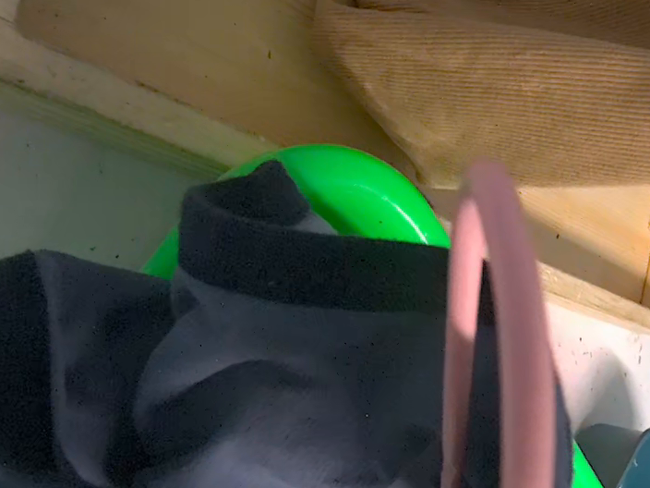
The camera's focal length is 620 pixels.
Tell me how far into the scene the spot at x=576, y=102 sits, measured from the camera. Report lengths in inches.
Roughly 7.6 in from the viewpoint.
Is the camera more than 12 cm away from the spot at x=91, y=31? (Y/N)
Y.
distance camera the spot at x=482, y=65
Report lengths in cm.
Close to 22.2 cm.
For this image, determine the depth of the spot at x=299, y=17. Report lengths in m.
I'd say 0.323 m.
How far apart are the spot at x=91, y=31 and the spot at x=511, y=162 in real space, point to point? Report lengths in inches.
Approximately 6.4 in.
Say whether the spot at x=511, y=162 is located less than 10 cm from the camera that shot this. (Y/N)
N.
